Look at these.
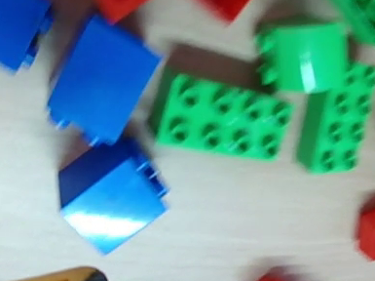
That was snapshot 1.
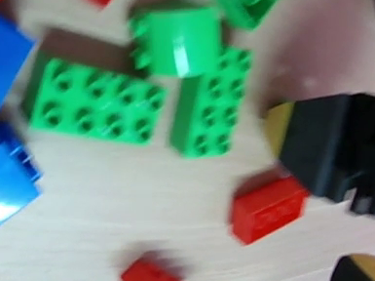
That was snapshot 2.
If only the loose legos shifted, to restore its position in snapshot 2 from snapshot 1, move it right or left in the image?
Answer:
Left.
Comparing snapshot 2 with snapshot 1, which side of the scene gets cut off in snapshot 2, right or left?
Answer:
Left.
